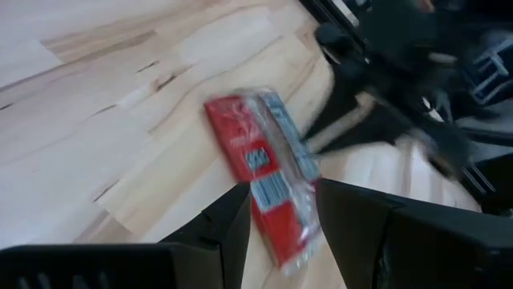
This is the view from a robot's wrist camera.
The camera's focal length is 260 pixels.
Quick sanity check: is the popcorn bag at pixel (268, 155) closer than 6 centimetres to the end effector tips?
no
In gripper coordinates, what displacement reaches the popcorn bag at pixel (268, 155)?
0.1 centimetres left / 4.1 centimetres down / 14.5 centimetres forward
